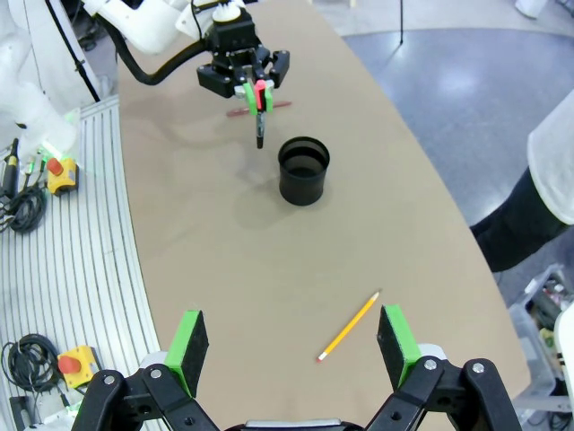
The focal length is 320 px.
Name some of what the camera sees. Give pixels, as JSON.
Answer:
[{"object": "holder", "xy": [304, 170]}]

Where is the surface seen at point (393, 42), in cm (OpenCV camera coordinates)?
(83.0, -141.0, 218.1)

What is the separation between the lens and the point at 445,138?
183.8 centimetres

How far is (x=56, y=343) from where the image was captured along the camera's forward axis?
59.9cm

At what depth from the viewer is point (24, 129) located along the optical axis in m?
0.64

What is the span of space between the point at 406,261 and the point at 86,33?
10.648 feet

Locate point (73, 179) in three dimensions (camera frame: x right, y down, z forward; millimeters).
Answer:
(-564, -117, 727)

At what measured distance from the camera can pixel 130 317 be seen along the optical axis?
0.64 meters

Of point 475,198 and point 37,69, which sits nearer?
point 37,69

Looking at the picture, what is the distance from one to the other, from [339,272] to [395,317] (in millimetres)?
432

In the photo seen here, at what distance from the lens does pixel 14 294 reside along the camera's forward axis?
2.078ft

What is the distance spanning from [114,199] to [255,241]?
0.43m

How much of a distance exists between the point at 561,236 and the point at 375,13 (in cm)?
227.6

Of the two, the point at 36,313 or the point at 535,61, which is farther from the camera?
the point at 535,61

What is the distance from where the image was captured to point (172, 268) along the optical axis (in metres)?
0.54

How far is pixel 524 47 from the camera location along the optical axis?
2357 millimetres

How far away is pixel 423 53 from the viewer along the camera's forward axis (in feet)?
7.06

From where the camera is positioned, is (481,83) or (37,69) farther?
(481,83)
